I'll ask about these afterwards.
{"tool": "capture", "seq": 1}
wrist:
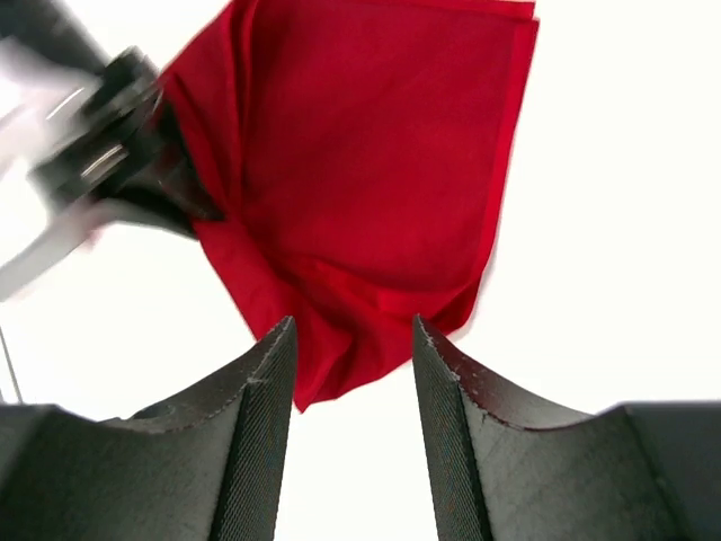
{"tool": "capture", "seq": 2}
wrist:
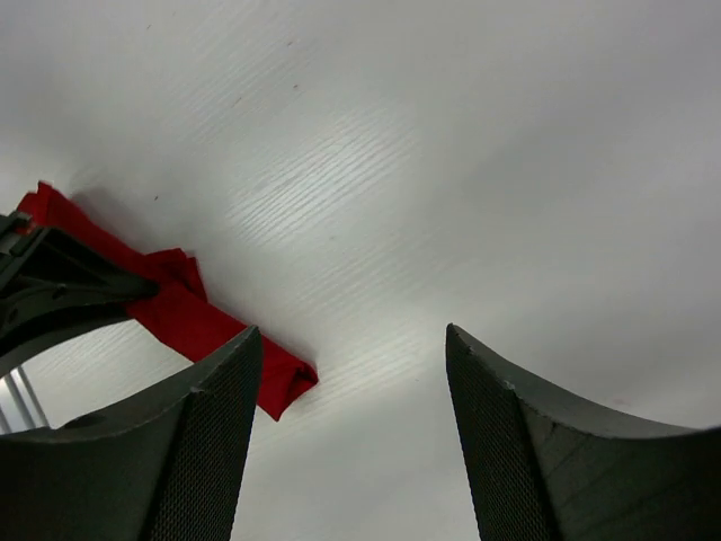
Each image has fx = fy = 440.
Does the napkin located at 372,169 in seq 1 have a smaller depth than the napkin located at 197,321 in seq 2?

Yes

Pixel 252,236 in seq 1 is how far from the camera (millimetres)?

286 mm

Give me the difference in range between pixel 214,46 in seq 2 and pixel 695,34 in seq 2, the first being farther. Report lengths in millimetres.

82 mm

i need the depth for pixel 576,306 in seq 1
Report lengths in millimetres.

246 mm

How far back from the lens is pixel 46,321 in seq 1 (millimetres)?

311 mm

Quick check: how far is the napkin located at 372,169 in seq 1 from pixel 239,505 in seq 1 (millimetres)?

222 mm

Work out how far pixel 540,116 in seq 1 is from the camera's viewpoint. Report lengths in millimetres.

256 mm

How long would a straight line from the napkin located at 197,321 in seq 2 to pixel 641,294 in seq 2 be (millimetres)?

287 mm

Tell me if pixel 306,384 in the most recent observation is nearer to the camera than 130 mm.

No

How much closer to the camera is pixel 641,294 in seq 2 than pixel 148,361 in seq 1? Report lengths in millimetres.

49 mm

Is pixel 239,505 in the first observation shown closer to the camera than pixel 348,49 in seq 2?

Yes

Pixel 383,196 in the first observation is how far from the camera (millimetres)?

272 mm

